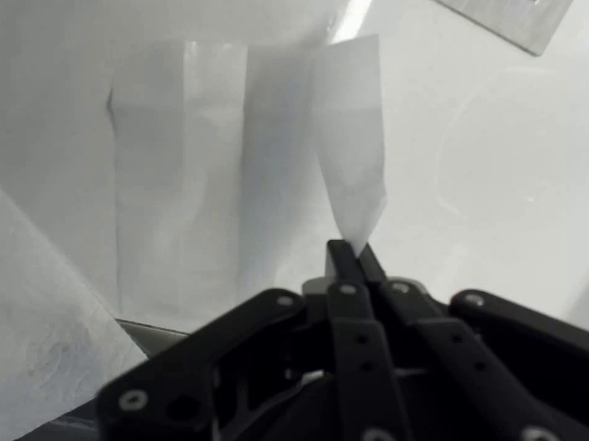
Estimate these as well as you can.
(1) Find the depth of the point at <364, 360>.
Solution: around 9.2 cm
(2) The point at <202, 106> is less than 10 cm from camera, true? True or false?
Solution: false
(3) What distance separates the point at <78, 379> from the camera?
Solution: around 21.0 cm
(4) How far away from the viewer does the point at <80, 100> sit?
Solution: around 16.8 cm
